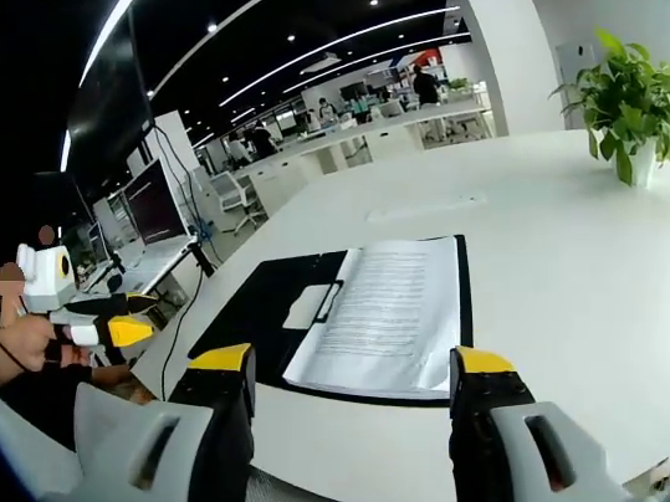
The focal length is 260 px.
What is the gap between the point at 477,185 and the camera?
594 millimetres

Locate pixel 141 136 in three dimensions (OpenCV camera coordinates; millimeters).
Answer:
(-431, -244, 419)

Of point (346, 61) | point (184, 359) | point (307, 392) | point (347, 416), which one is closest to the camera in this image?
point (347, 416)

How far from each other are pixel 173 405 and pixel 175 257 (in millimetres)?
609

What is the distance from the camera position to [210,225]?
365.5cm

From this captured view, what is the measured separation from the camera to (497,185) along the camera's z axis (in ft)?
1.806

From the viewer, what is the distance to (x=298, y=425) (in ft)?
0.836

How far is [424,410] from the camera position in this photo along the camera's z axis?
8.67 inches

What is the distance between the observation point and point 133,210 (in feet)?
2.313

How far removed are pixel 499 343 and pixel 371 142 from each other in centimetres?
243.4

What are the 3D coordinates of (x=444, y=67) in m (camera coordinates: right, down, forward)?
(2.612, -4.413, 4.800)

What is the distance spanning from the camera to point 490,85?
2.061 metres

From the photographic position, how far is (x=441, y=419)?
0.204m

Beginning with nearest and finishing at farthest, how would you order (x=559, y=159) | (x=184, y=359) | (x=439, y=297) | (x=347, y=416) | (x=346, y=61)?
(x=347, y=416) < (x=439, y=297) < (x=184, y=359) < (x=559, y=159) < (x=346, y=61)

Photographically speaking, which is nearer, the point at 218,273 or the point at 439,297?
the point at 439,297

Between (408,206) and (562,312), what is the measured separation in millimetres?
461

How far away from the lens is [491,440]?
0.062 metres

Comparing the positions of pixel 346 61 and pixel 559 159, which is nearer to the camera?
pixel 559 159

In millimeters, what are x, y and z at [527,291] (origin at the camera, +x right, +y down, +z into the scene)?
(256, 58, 280)

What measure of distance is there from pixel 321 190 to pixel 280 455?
0.965m

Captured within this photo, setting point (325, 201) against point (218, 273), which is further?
point (325, 201)

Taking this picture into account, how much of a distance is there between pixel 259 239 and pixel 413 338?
2.161 feet

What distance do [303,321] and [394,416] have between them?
227 millimetres
